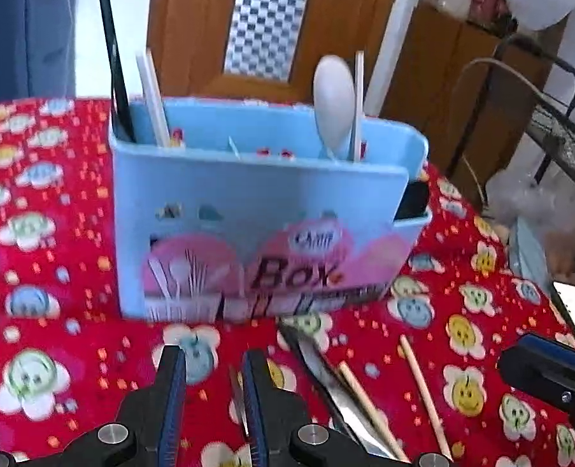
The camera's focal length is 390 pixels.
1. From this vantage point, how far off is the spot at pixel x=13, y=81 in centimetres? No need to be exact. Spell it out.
Eighty-five centimetres
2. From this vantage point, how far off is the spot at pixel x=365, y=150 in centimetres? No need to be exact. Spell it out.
Twenty-six centimetres
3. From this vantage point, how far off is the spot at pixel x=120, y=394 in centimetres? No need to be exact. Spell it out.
Seventeen centimetres
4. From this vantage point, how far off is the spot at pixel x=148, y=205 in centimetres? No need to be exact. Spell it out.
Seventeen centimetres
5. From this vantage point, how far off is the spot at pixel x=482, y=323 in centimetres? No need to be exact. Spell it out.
Twenty-eight centimetres
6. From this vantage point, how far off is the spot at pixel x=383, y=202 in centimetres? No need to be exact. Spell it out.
Twenty-one centimetres
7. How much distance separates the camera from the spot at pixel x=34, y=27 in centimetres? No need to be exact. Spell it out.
Eighty-seven centimetres
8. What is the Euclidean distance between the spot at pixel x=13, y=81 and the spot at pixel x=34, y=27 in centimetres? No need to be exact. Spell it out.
Nineteen centimetres
